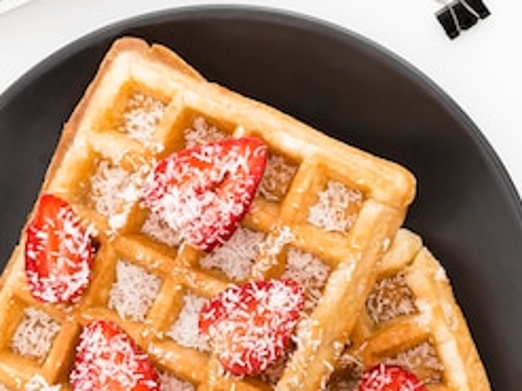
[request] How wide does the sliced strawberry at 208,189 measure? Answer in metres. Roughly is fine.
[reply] roughly 0.03 meters
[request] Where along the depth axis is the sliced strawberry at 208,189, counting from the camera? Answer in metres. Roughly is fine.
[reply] Roughly 0.59 meters.
